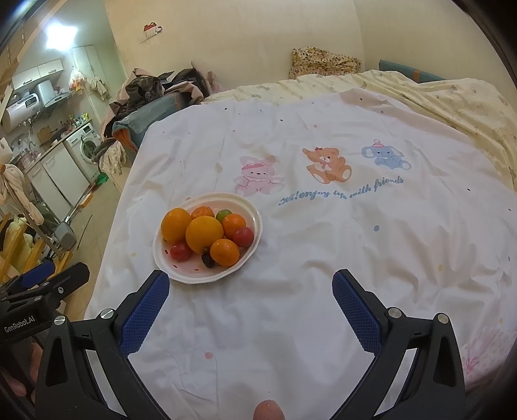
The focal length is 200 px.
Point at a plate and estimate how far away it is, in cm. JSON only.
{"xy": [191, 271], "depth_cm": 30.3}
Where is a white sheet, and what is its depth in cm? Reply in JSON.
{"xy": [279, 334], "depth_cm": 20.3}
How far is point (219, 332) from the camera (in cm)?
22.4
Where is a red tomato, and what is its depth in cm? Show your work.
Pixel: (245, 236)
Edges: (236, 244), (251, 229)
Size in the image = sqrt((251 - 236)^2 + (244 - 229)^2) = 21 px
Actual size: about 3.2 cm
Distance from the camera = focal length * actual size / size in the image = 200 * 3.2 / 21 = 30.5 cm
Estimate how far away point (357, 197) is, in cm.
33.2
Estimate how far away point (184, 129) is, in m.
0.649
